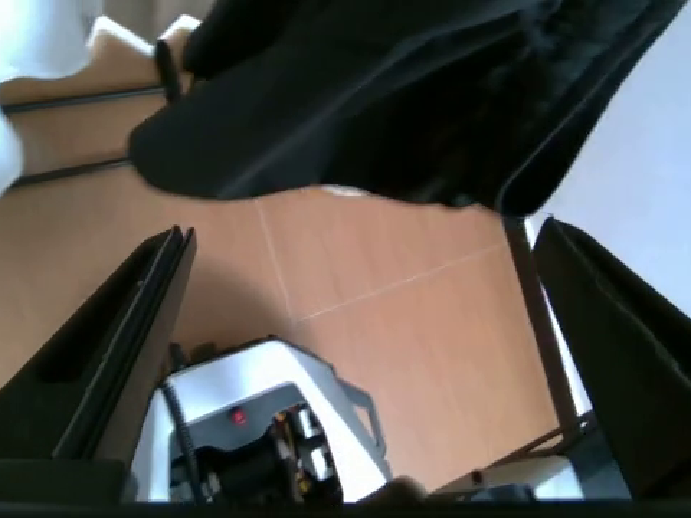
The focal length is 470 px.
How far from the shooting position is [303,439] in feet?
3.522

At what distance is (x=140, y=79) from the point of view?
1.172 meters

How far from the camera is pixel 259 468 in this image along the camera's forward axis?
0.982 m

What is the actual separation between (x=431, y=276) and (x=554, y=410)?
0.694 metres

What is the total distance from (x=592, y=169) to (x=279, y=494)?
1162mm

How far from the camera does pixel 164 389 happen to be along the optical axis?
2.920 feet

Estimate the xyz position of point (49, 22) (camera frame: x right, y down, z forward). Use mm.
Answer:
(-420, -337, 653)

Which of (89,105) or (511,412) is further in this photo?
(511,412)

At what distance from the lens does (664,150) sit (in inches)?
45.81

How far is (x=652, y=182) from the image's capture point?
1.205 meters

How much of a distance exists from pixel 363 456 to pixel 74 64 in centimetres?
95.3

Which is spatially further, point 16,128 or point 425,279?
point 425,279

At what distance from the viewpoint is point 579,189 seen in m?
1.379

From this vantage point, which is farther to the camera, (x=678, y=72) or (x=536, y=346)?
(x=536, y=346)

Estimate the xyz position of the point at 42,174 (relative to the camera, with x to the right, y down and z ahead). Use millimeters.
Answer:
(-695, -193, 1054)

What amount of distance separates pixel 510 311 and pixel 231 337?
37.74 inches

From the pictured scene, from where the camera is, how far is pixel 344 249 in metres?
1.384

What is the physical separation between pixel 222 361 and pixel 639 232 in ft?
3.632

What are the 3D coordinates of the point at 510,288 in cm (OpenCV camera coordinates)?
(56.5, 10.2, 165.2)

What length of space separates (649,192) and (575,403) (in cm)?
77.1

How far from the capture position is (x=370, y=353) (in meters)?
1.392
